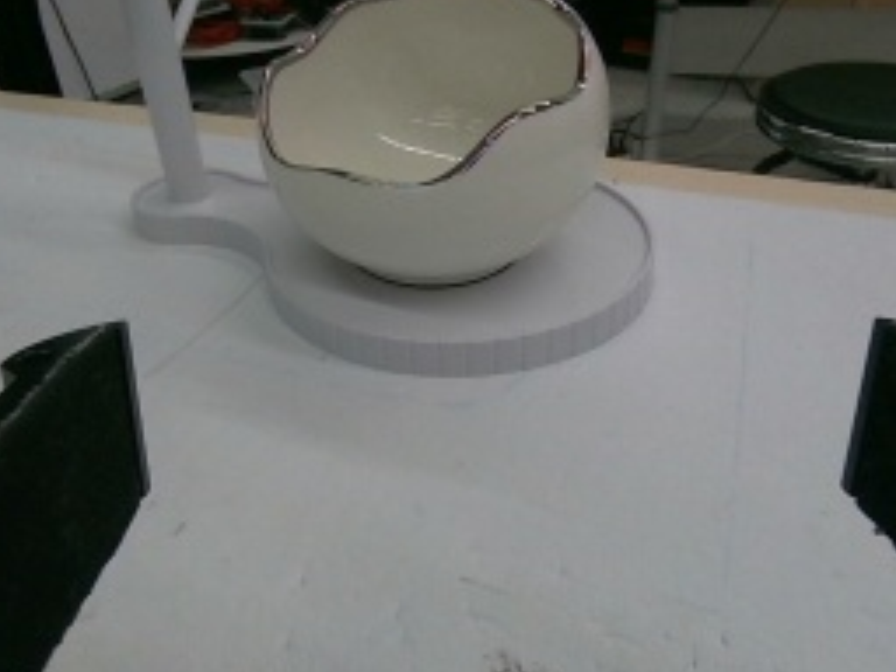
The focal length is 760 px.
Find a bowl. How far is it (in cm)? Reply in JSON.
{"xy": [432, 131], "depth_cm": 32.5}
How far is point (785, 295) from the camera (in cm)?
31.2
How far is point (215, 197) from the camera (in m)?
0.383
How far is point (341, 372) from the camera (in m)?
0.282
